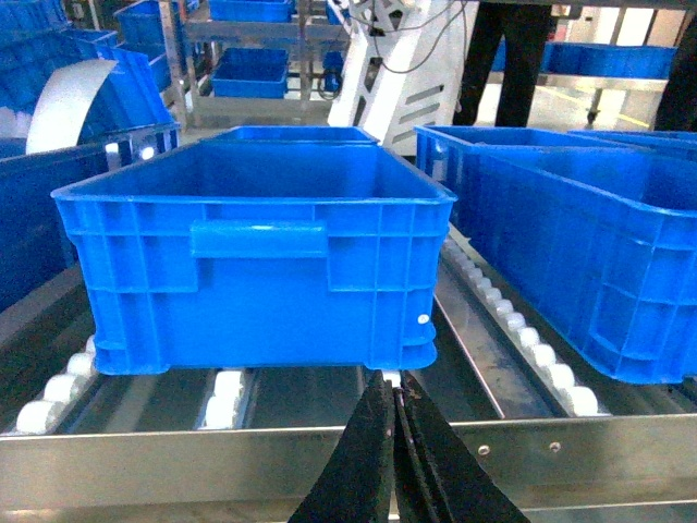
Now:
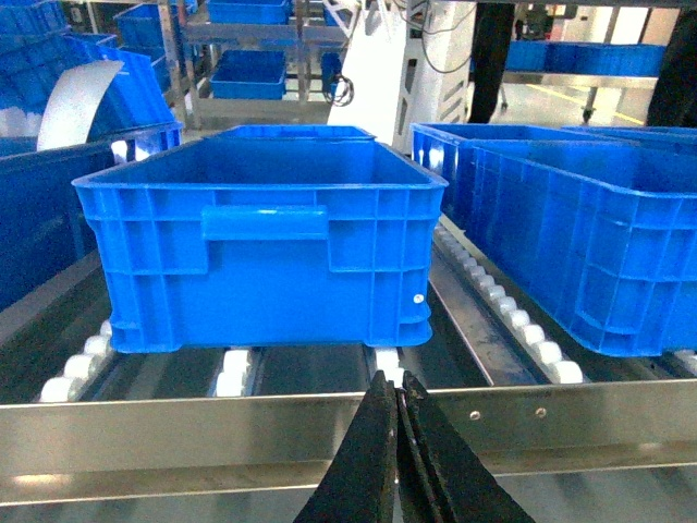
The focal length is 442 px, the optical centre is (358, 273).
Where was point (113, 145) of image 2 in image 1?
[107, 147]
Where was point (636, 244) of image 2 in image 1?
[658, 265]
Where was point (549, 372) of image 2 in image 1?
[561, 398]
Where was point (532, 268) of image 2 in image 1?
[541, 283]
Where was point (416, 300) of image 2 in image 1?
[421, 320]
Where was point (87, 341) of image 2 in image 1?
[71, 359]
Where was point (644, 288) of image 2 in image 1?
[665, 311]
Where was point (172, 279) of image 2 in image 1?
[159, 297]
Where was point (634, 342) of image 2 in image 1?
[653, 368]
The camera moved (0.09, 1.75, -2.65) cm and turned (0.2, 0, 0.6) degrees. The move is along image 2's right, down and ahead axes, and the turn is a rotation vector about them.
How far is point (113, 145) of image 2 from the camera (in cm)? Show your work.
Match in image 1: (107, 147)
Lens distortion: small
Corrected for the turn = (107, 147) rotated by (-0.2, 0, -0.6) degrees = (106, 151)
Parallax in x = 106 - 113 = -7 px, too small to triangulate
Estimated depth ≈ 71.5 cm
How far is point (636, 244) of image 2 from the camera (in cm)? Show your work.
Match in image 1: (658, 265)
Lens distortion: small
Corrected for the turn = (658, 265) rotated by (-0.2, 0, -0.6) degrees = (658, 263)
Parallax in x = 658 - 636 = 22 px
Pixels from centre = 658 - 358 = 300 px
Depth = (focal length * move right - pixels from centre * move ahead) / parallax = (442 * 0.09 - 300 * (-2.65)) / 22 = (39.78 - (-795)) / 22 = 834.78 / 22 = 37.9 cm
